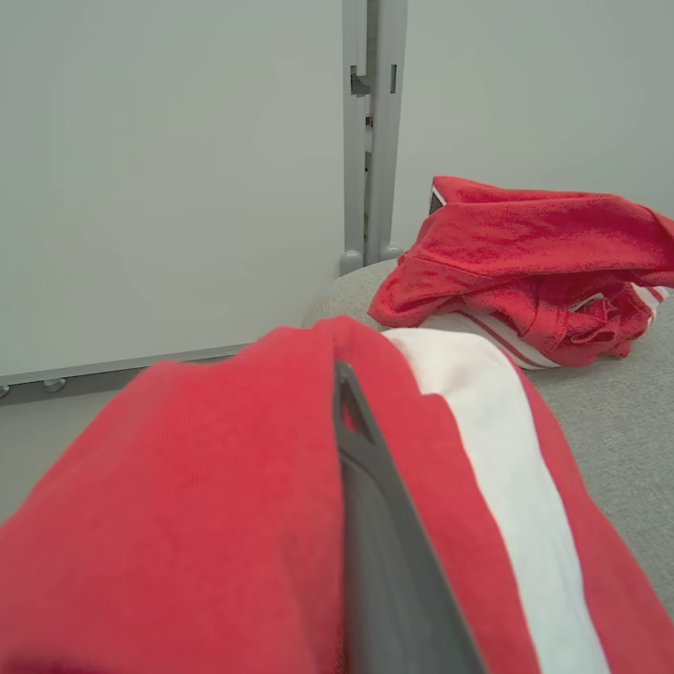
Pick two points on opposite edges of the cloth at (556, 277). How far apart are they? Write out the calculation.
Actual size ≈ 14.4 cm
Opposite edges: (418, 235), (656, 308)
Size in the image = √((656 - 418)² + (308 - 235)²) = 249 px
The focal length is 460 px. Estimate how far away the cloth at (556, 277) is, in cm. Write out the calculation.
Depth = focal length · actual size / size in the image = 460 · 14.4 / 249 = 26.6 cm
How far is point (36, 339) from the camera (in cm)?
71.1
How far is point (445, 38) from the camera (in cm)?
57.3
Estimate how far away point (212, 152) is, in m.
0.61
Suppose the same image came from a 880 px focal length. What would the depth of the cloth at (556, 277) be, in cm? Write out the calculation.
Depth = focal length · actual size / size in the image = 880 · 14.4 / 249 = 50.9 cm
